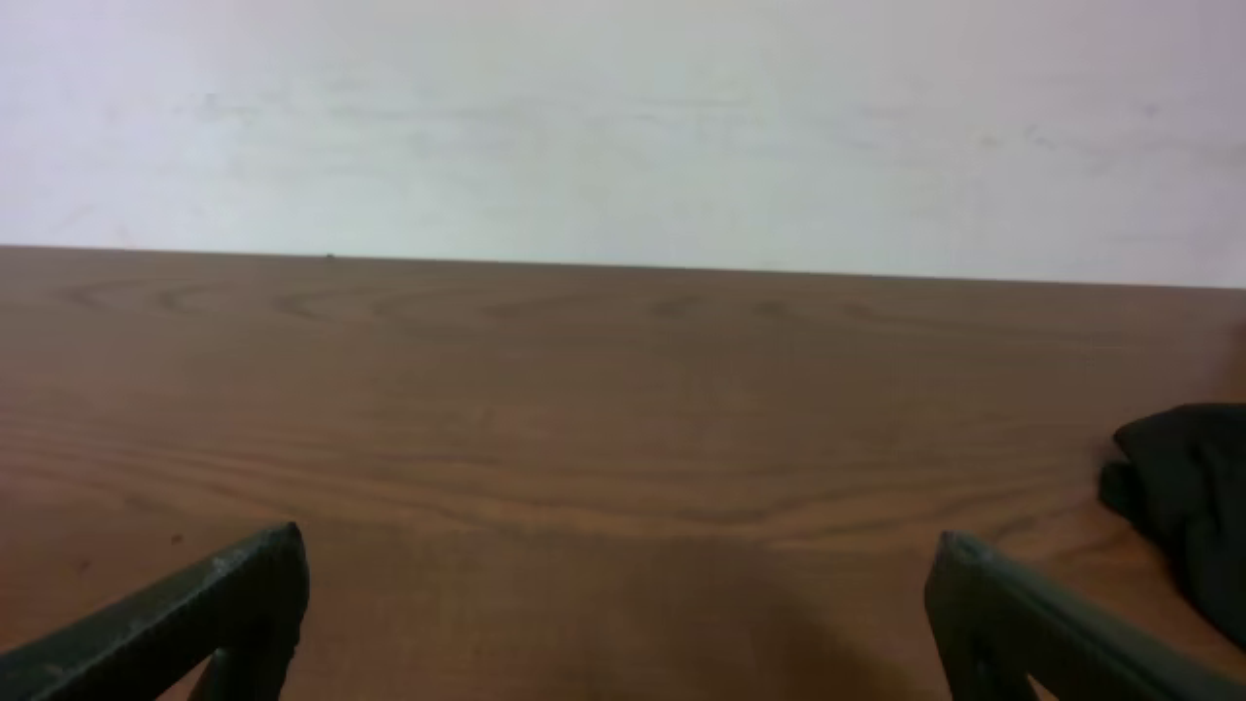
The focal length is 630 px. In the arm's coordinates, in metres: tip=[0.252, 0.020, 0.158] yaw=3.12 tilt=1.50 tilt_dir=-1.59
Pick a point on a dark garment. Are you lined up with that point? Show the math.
Dark garment: pixel (1188, 489)
Where the gripper would land if it went straight down: below the image
Offset right in the image ≈ 0.277 m
Offset up in the image ≈ 0.173 m
Image right, in the arm's axes = (cos(yaw), sin(yaw)) = (cos(3.12), sin(3.12)) = (-1.000, 0.022)
Image up, in the arm's axes = (-sin(yaw), cos(yaw)) = (-0.022, -1.000)
Move = offset right * image right + offset up * image up = 0.277 * (-1.000, 0.022) + 0.173 * (-0.022, -1.000) = (-0.281, -0.167) m
New position = tip + move = (0.252, 0.020) + (-0.281, -0.167) = (-0.029, -0.147) m
Distance to move = sqrt((-0.281)^2 + (-0.167)^2) = 0.327 m
Lined up (within 0.02 m)? 0.327 >= 0.02, so no
